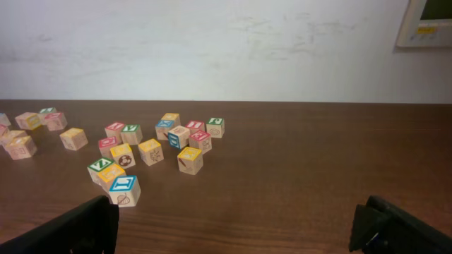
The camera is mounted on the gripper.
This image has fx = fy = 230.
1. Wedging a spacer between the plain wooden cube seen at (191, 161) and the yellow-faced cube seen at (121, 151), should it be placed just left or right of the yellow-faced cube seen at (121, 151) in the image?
Right
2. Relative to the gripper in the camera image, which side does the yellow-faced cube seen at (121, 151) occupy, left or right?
Left
